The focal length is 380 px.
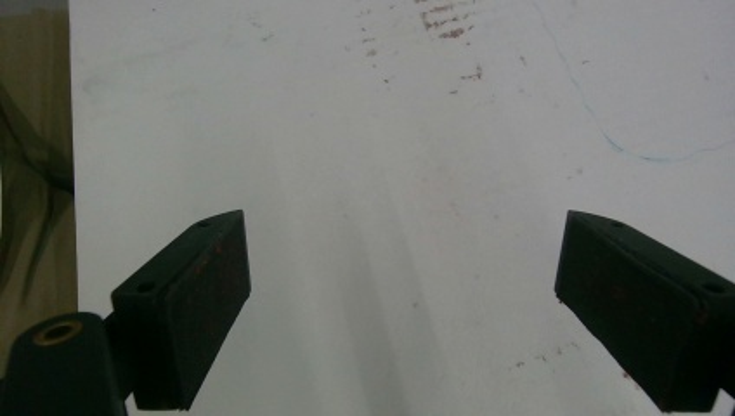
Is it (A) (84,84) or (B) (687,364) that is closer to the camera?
(B) (687,364)

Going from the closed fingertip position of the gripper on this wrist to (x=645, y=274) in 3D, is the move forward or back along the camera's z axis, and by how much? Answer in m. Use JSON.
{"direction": "back", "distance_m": 0.042}

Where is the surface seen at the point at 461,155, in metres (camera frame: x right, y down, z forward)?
(0.054, -0.030, 0.215)

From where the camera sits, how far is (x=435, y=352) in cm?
18.2

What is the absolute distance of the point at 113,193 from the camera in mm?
208

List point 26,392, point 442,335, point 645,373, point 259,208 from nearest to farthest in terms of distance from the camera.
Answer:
point 26,392 < point 645,373 < point 442,335 < point 259,208

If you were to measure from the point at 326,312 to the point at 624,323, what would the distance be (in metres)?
0.136

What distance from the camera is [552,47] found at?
23.9 centimetres

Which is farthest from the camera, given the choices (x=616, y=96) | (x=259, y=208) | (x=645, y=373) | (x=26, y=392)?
(x=616, y=96)

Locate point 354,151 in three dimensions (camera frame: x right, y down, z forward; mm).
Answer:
(-7, -32, 216)

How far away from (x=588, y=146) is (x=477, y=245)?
0.300ft

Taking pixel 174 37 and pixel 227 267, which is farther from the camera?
pixel 174 37

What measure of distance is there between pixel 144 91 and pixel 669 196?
31.2 centimetres

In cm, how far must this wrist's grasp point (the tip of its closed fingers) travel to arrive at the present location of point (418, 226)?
9.2

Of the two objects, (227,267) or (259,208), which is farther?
(259,208)

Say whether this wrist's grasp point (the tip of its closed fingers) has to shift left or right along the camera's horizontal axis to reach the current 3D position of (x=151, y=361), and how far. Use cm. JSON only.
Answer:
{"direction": "left", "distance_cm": 4.7}

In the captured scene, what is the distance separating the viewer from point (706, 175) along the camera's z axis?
21.2cm

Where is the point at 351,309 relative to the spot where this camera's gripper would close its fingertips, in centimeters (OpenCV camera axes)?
(-1.7, 4.5, 7.6)

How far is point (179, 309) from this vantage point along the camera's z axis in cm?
6.7

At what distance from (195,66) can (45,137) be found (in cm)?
20.8

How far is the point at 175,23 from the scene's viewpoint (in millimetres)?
244

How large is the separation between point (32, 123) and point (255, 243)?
28.4 cm

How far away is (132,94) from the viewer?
0.748 ft

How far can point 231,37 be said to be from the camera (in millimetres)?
241

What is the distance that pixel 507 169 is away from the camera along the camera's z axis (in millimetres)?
213

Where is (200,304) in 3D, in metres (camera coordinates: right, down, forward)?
(-0.033, 0.019, 0.074)

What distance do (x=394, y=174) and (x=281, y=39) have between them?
0.117 m
